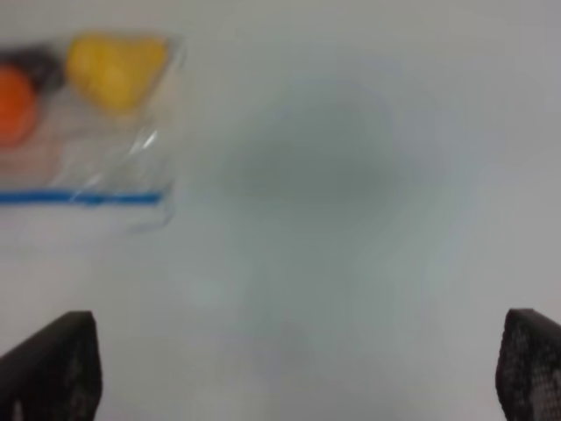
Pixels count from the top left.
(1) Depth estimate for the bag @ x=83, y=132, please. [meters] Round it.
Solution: 0.49 meters
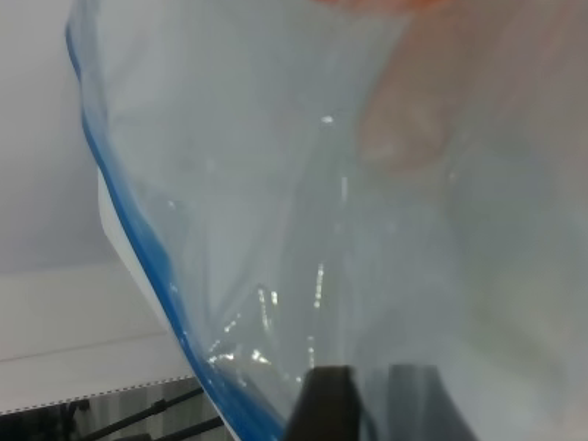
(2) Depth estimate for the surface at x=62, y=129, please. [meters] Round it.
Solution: 0.95 meters
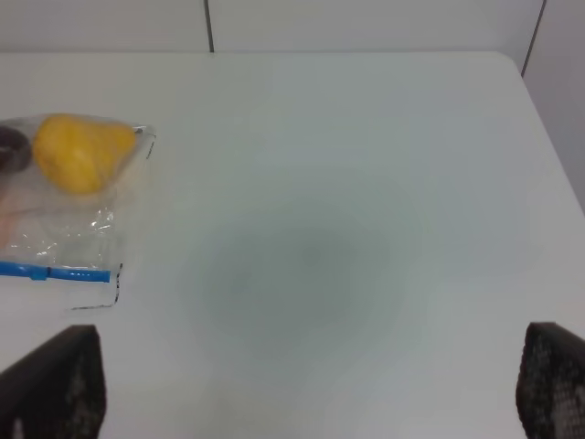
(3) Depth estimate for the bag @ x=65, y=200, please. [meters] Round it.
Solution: 0.52 meters
